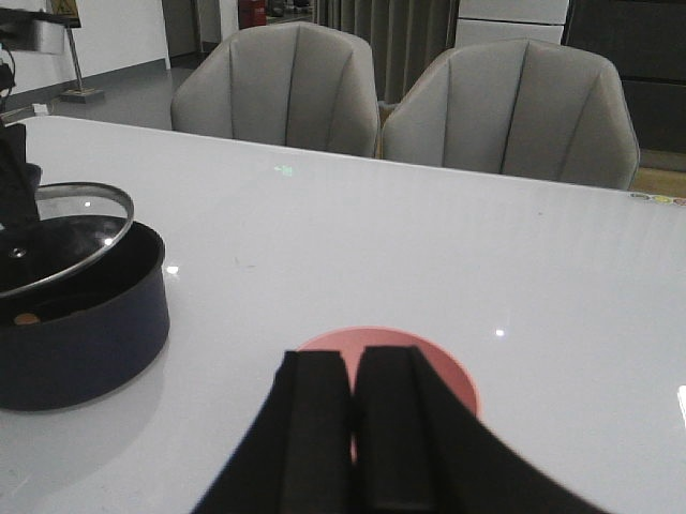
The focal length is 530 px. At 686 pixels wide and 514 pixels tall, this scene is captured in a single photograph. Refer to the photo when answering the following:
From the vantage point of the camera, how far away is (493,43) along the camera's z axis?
3.652 feet

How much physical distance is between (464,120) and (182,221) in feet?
2.205

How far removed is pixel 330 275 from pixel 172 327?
176mm

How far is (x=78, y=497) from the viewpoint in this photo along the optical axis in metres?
0.340

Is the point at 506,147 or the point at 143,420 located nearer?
the point at 143,420

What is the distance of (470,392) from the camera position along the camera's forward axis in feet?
1.164

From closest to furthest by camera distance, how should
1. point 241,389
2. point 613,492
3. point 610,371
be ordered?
1. point 613,492
2. point 241,389
3. point 610,371

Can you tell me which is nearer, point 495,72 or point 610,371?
point 610,371

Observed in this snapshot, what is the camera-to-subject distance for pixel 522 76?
1089 millimetres

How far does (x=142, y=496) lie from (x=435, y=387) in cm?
31.4

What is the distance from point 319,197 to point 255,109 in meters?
0.561

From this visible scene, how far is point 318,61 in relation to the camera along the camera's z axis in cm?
118.4

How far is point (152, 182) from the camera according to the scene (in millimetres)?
800

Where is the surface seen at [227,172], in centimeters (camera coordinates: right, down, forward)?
(-17.9, -11.4, 84.1)

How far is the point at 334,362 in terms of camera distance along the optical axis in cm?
10.8

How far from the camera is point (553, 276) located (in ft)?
1.930

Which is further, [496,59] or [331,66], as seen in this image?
[331,66]

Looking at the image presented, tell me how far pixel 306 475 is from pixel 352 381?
0.973 feet

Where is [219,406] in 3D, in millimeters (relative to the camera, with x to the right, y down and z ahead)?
(-94, 125, 410)

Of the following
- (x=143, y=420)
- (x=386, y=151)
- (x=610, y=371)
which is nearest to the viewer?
(x=143, y=420)

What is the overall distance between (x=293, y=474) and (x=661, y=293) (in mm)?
600

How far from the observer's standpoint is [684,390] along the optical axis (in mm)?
439

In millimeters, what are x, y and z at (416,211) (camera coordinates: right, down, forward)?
(106, -46, 732)
